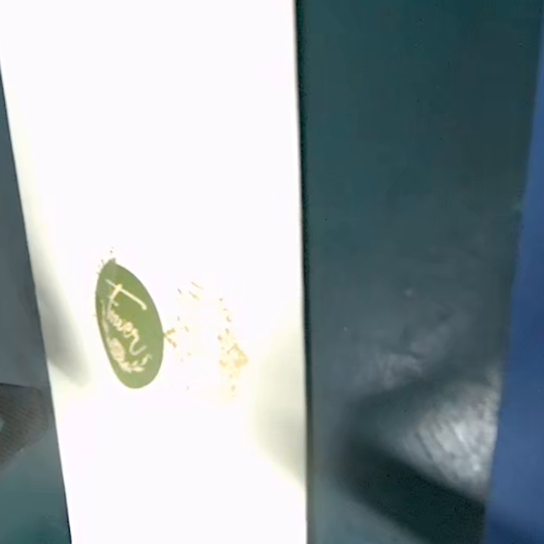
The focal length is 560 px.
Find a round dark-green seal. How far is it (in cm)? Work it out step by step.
Position in the image: (123, 304)
Opposite edges: (107, 262), (149, 382)
Size in the image = √((149 - 107)² + (382 - 262)²) = 127 px
Real size ≈ 3.0 cm
Distance = focal length × real size / size in the image = 560 × 3.0 / 127 = 13.2 cm
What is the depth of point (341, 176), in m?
0.091
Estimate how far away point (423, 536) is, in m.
0.095
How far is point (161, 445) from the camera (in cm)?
14.5
